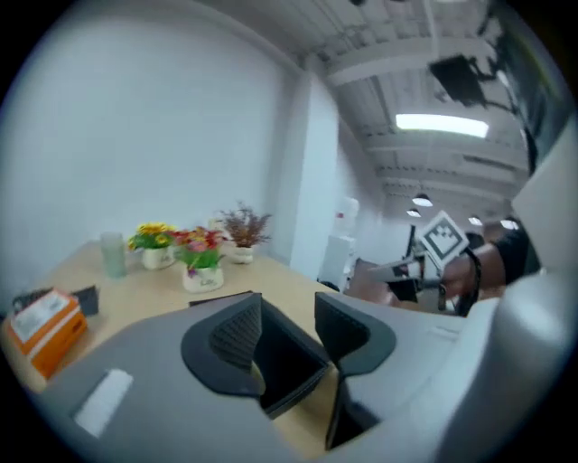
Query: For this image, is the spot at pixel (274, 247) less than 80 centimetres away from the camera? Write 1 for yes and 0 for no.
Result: 0
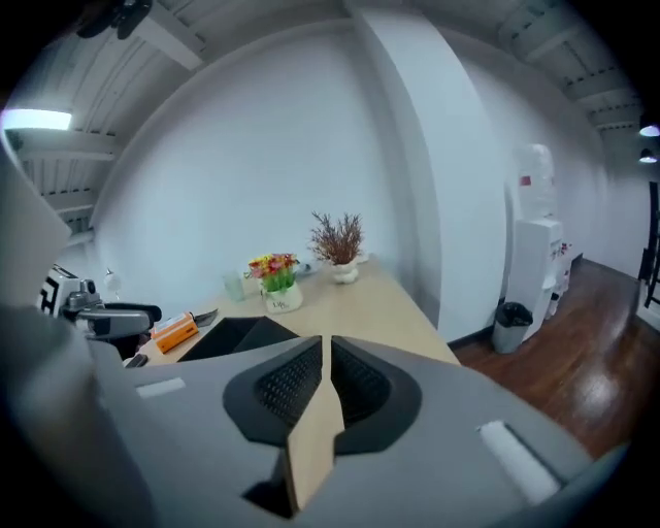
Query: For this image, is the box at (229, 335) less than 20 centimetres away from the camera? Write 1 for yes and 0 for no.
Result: 0
